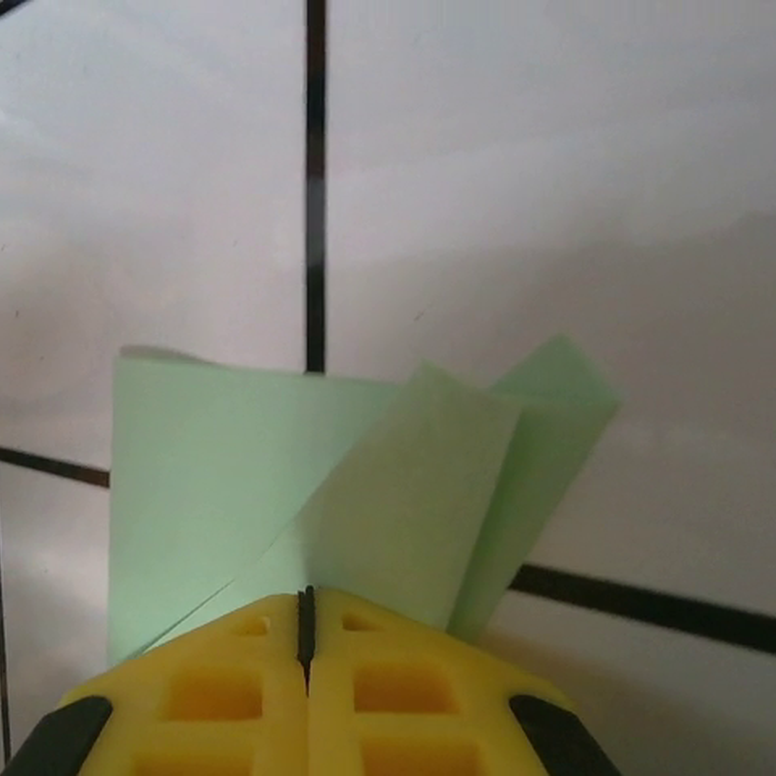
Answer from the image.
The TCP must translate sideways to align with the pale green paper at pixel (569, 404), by 29 millimetres right.
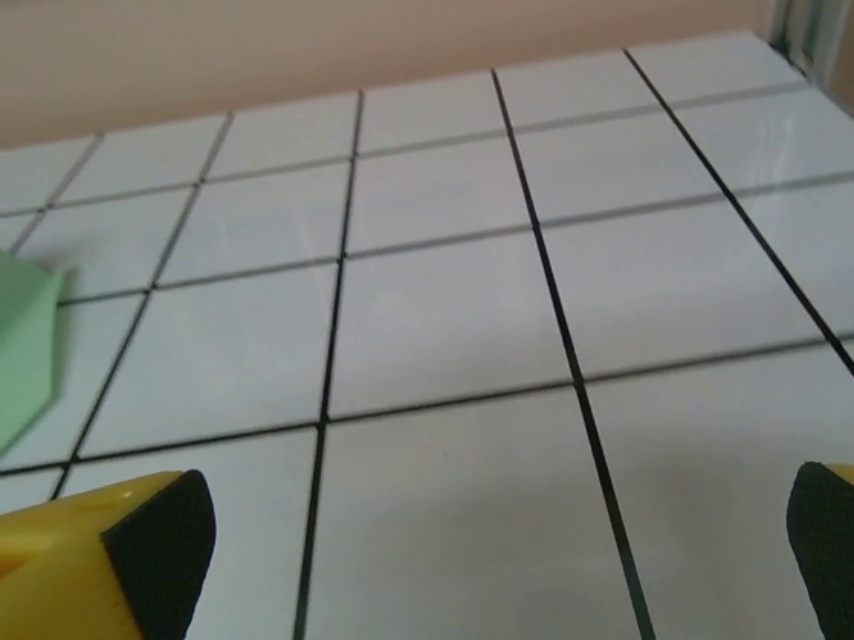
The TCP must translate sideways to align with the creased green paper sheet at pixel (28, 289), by 242 millimetres left.
